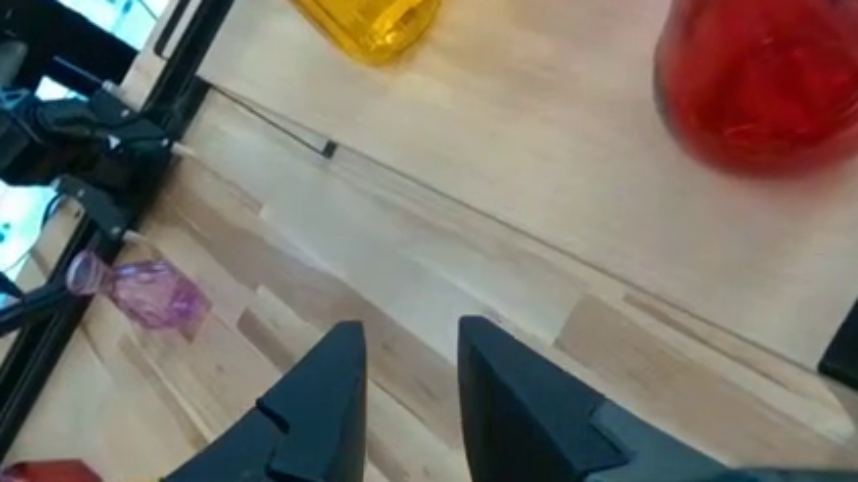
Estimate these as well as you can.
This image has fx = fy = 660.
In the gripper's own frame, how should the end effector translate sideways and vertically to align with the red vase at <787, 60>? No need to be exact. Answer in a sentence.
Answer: Shift 10 cm right and 4 cm up.
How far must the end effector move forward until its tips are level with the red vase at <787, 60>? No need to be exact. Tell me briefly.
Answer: About 8 cm.
